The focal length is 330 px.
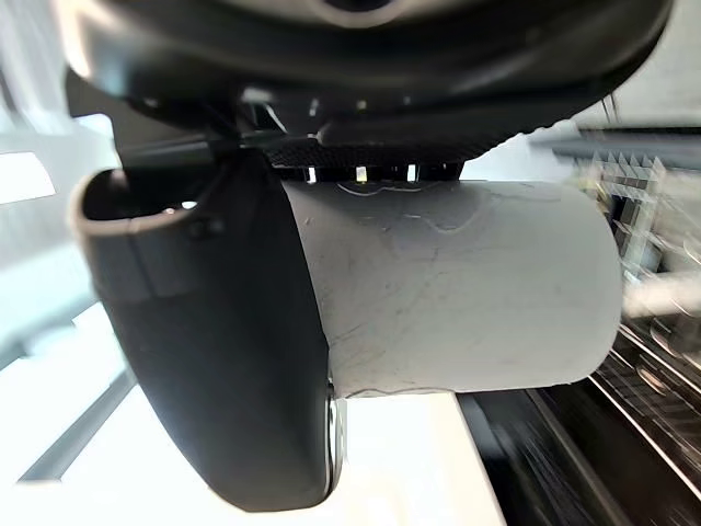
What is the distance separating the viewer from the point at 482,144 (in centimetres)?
6.6

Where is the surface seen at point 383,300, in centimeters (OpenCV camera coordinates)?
(0.7, 0.8, 8.1)

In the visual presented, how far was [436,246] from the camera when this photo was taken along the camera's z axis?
0.268 ft

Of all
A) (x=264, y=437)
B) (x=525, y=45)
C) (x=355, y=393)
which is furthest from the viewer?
(x=355, y=393)

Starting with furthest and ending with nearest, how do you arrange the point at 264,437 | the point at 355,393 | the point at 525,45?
the point at 355,393 → the point at 264,437 → the point at 525,45

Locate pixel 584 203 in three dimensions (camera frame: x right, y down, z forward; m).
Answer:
(0.062, -0.018, 0.089)

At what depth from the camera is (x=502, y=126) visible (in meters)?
0.054

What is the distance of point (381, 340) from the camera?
0.268 feet

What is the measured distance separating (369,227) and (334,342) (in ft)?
0.096

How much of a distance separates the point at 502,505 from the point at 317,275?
37.0 centimetres

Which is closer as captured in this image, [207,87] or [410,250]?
[207,87]

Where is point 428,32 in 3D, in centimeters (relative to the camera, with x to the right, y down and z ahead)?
(0.9, -2.9, 4.1)

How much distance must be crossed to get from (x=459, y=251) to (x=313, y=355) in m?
0.043

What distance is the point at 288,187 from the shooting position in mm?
84

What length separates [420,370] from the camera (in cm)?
8.5

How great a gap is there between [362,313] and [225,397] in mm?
35

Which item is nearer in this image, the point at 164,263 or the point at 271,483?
the point at 164,263

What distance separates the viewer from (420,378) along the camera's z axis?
8.6 centimetres

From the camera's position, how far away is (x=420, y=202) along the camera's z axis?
0.277ft

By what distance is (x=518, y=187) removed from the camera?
89 millimetres

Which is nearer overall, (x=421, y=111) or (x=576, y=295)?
(x=421, y=111)

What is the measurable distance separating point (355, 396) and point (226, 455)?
0.032 meters

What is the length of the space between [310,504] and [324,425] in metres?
0.019
